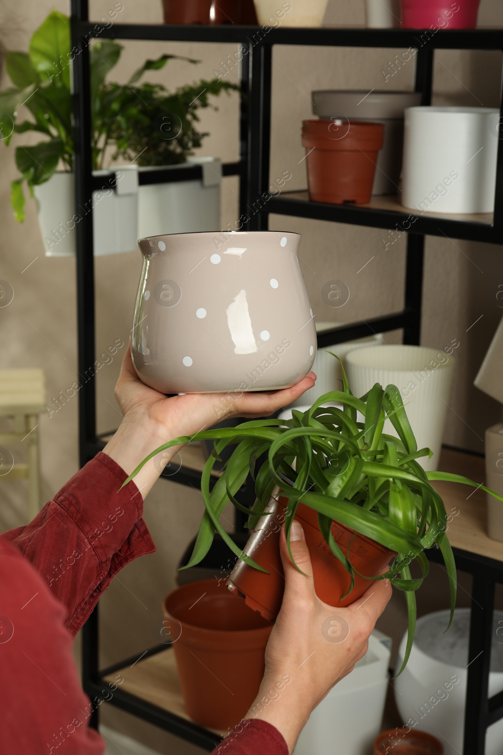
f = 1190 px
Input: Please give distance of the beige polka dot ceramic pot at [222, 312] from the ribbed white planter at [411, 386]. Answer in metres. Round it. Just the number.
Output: 0.4
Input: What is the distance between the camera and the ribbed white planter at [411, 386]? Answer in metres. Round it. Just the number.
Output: 1.4
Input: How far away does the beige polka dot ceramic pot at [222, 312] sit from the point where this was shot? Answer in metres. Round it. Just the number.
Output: 1.1
